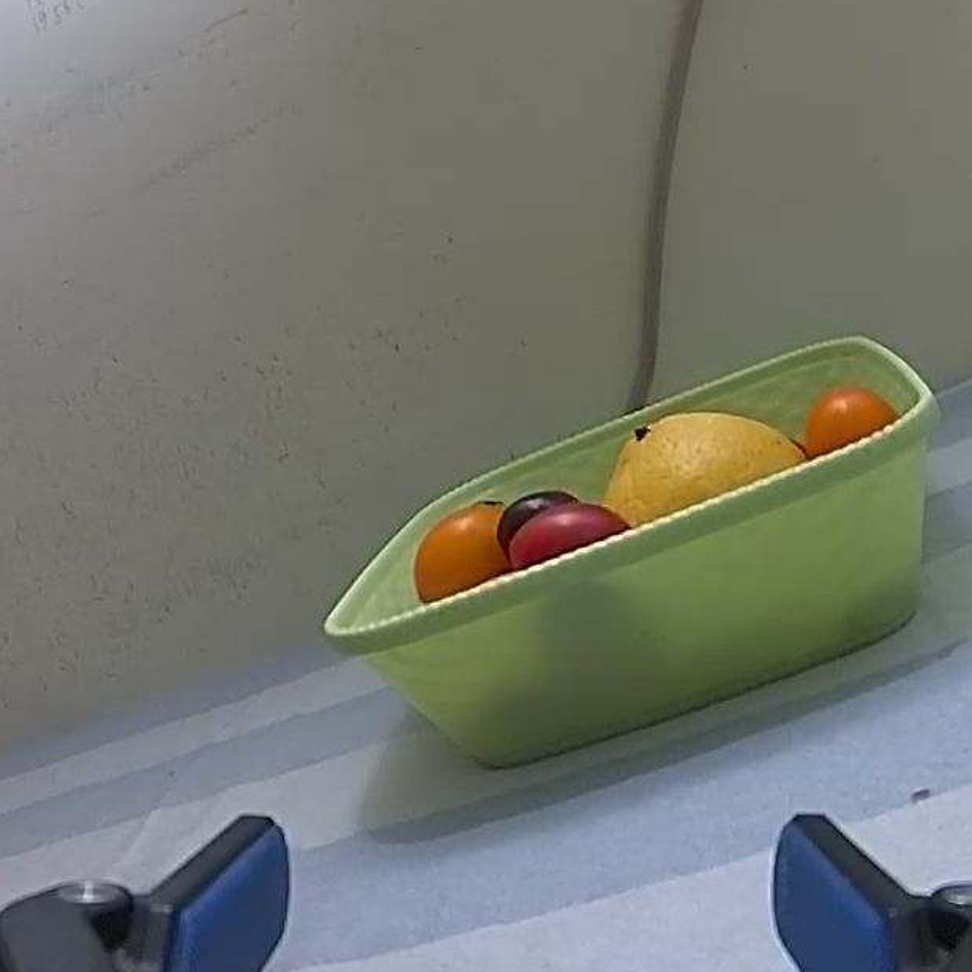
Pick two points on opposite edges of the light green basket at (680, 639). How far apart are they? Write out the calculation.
True size ≈ 14.8 cm
Opposite edges: (368, 662), (926, 464)
Apparent size = √((926 - 368)² + (662 - 464)²) = 592 px
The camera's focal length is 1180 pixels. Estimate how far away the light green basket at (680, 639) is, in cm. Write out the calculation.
Distance = focal length · true size / apparent size = 1180 · 14.8 / 592 = 29.5 cm
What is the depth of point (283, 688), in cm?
49.6
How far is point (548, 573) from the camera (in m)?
0.28
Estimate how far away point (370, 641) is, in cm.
29.4
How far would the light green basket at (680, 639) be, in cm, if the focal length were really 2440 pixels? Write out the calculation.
Distance = focal length · true size / apparent size = 2440 · 14.8 / 592 = 61.0 cm
